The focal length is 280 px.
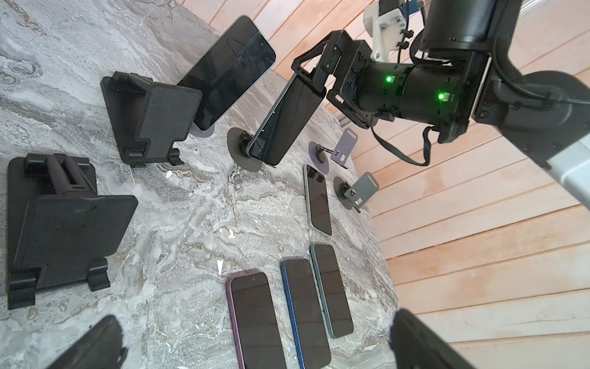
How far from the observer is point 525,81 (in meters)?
0.26

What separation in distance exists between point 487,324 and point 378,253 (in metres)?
0.26

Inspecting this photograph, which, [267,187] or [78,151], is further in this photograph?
[267,187]

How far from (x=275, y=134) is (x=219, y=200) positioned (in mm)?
130

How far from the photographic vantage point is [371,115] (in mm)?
388

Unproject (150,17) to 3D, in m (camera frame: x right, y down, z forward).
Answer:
(-0.249, -0.267, 0.432)

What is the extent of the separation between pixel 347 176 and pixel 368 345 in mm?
396

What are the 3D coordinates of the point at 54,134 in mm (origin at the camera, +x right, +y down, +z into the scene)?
(-252, -49, 254)

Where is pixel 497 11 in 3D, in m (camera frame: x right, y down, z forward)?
(0.174, -0.142, 0.263)

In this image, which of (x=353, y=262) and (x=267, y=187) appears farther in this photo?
(x=353, y=262)

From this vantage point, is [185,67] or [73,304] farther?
[185,67]

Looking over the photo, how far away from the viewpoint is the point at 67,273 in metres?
0.21

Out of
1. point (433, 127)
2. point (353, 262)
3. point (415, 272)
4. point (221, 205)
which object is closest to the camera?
point (433, 127)

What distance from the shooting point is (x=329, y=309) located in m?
0.50

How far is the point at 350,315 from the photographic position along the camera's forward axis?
53.8cm

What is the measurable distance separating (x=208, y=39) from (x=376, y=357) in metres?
0.67

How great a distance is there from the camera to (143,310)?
26.7 cm

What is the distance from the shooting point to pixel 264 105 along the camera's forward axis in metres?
0.62

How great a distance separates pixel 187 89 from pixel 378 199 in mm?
725

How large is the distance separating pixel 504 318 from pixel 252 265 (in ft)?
1.99

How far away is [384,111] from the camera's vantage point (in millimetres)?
340

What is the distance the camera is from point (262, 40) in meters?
0.35

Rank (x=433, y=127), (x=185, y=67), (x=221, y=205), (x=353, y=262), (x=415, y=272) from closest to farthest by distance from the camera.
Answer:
(x=433, y=127), (x=221, y=205), (x=185, y=67), (x=353, y=262), (x=415, y=272)
